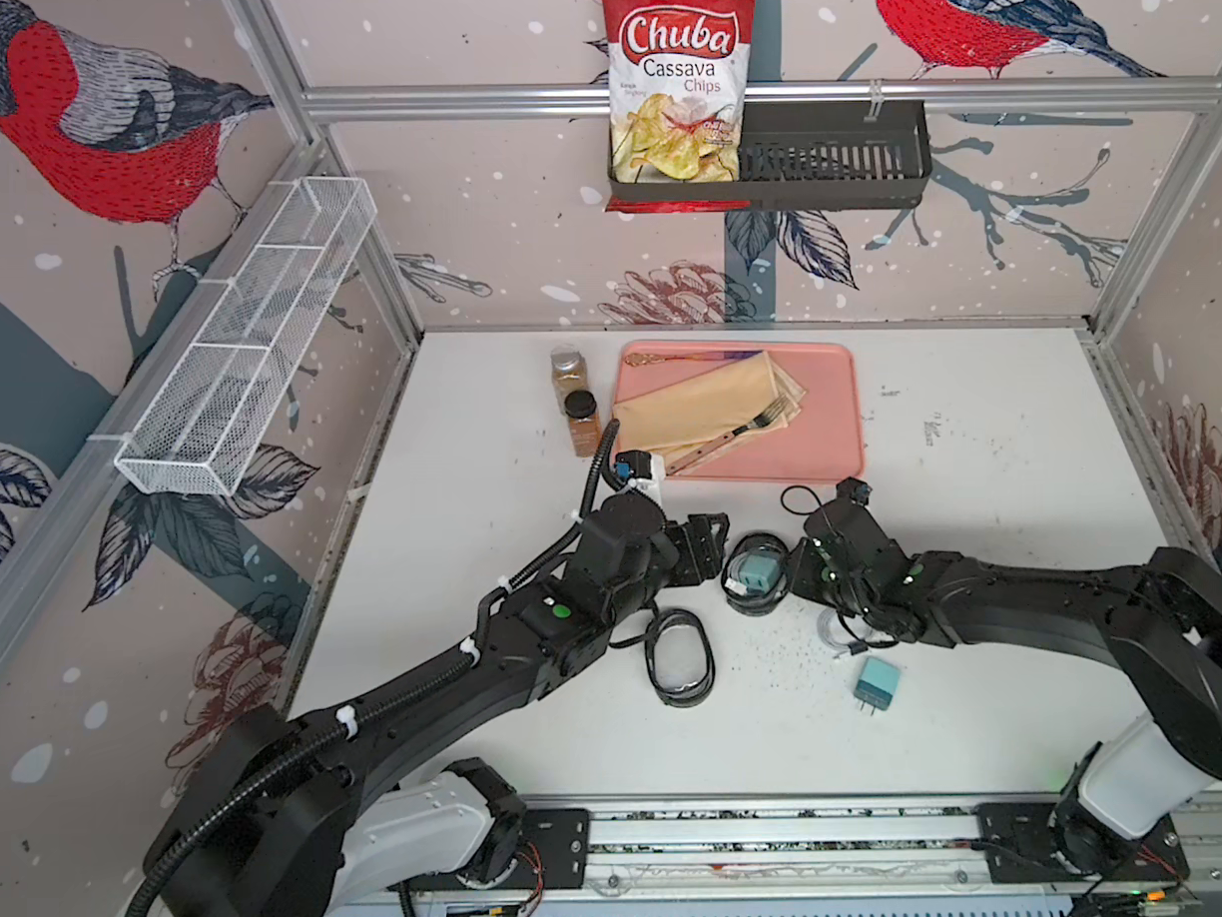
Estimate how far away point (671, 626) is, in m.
0.892
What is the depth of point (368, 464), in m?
1.109
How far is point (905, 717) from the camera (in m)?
0.830
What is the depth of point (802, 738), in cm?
83.2
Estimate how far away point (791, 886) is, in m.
0.731
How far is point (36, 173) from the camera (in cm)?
61.2
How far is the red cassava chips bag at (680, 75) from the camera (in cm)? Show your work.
Physical size: about 17.5 cm
Edges: (606, 75), (753, 75)
Apparent size = 753 - 606 = 147 px
Focal length: about 730 px
Depth = focal length * physical size / apparent size = 730 * 17.5 / 147 = 86.9 cm
